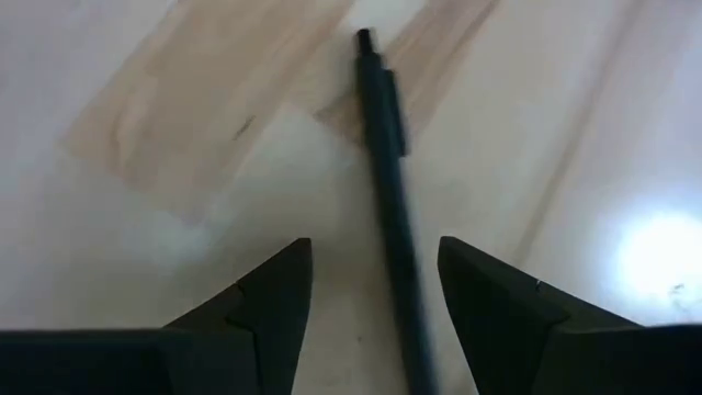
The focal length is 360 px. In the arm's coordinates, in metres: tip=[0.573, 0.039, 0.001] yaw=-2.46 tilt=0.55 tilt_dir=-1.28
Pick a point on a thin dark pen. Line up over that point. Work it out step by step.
Thin dark pen: at (386, 154)
Spot straight below the gripper: (376, 255)
Error right in the image ≈ 0.002 m
Error up in the image ≈ 0.032 m
Image right, in the arm's axes = (cos(yaw), sin(yaw)) = (cos(-2.46), sin(-2.46)) = (-0.777, -0.630)
Image up, in the arm's axes = (-sin(yaw), cos(yaw)) = (0.630, -0.777)
Move = error right * image right + error up * image up = 0.002 * (-0.777, -0.630) + 0.032 * (0.630, -0.777) = (0.019, -0.026) m
Goal = tip + move = (0.573, 0.039) + (0.019, -0.026) = (0.592, 0.013) m
Length of the move = sqrt(0.019^2 + (-0.026)^2) = 0.032 m
Lined up already (within 0.02 m)? 0.032 >= 0.02, so no
